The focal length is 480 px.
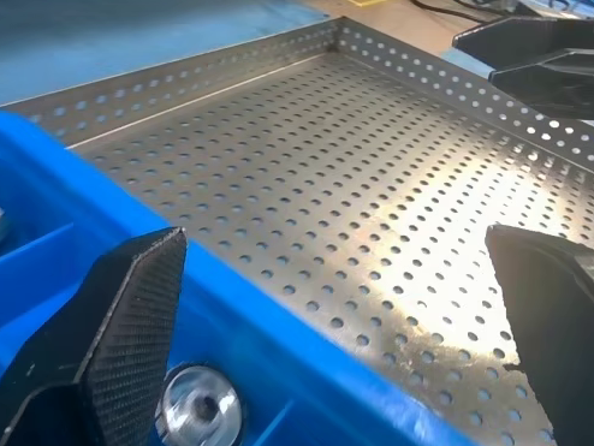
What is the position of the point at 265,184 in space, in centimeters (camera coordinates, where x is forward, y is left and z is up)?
(31.1, 2.1, 2.5)

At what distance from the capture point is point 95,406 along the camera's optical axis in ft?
0.204

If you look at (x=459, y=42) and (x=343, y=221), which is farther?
(x=343, y=221)

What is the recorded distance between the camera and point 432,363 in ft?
0.761

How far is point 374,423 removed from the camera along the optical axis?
0.141m

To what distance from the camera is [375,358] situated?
0.743 feet

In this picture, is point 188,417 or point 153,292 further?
point 188,417

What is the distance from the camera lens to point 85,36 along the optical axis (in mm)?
421

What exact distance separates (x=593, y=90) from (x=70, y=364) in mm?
226

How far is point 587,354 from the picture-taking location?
7.2 centimetres

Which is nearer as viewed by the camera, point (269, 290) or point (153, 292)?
point (153, 292)

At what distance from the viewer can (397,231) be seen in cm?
30.5

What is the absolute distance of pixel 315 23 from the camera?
19.02 inches

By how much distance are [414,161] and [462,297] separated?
14.2 cm

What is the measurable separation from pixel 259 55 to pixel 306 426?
34.7cm

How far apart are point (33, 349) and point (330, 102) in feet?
1.291

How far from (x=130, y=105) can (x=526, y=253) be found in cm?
29.4

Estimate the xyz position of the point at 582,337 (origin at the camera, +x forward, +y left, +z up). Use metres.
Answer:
(0.073, -0.044, -0.017)

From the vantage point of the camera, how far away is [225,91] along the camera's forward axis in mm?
401

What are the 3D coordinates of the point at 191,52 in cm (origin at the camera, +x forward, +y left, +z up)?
(44.4, 10.2, 16.5)

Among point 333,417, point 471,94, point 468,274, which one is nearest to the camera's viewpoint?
point 333,417

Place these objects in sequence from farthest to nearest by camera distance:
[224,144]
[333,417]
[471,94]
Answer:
[471,94] > [224,144] > [333,417]

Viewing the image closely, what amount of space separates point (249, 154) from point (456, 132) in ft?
0.706
